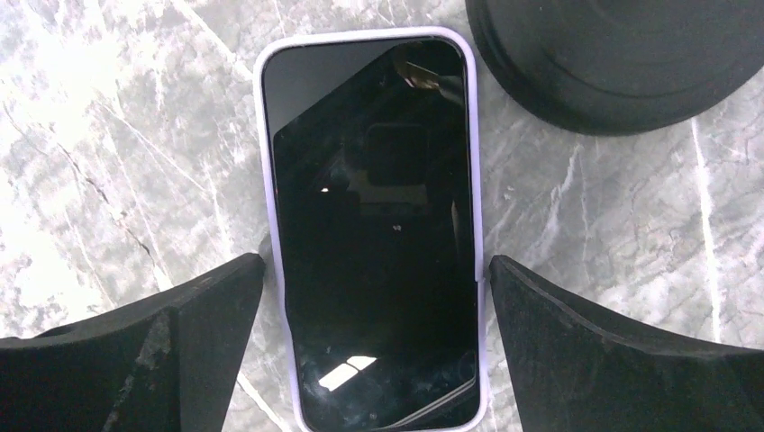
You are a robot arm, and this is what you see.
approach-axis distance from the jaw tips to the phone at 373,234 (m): 0.008
